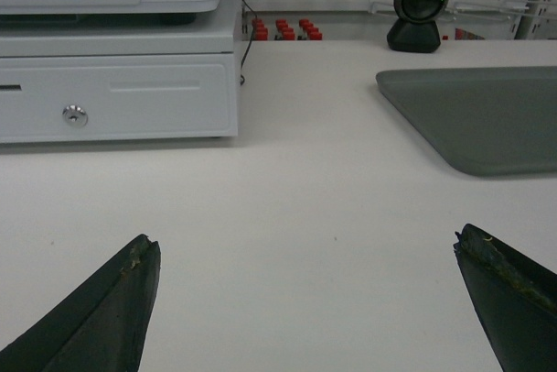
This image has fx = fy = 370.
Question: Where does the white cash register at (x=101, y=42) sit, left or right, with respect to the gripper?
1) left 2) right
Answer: 1

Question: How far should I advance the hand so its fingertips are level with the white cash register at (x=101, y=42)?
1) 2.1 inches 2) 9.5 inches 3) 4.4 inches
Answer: 2

